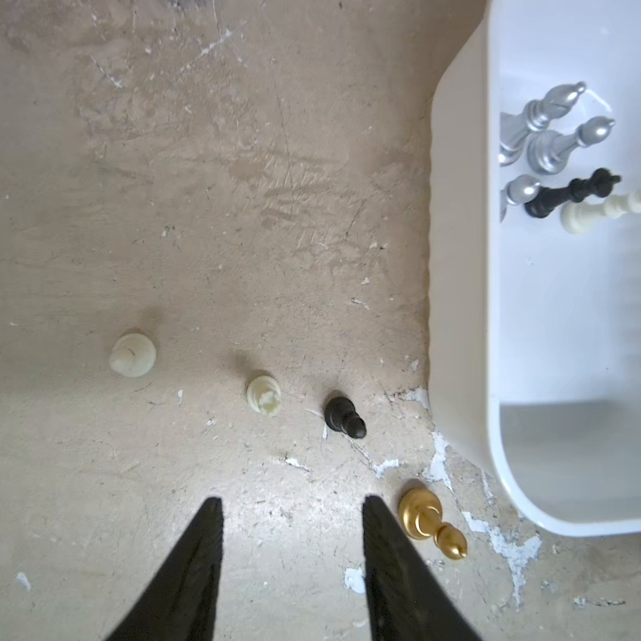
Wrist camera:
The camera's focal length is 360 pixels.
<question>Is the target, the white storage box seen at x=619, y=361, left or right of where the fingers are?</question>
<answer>right</answer>
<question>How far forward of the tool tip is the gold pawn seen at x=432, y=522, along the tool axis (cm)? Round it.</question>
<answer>6</answer>
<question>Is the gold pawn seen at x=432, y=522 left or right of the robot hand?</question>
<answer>right</answer>
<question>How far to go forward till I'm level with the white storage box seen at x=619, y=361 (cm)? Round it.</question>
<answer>13</answer>
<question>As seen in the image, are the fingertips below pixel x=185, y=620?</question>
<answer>no</answer>
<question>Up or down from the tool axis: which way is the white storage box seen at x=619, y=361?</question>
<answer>down</answer>
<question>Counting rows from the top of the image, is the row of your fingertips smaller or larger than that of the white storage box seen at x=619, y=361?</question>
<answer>larger</answer>
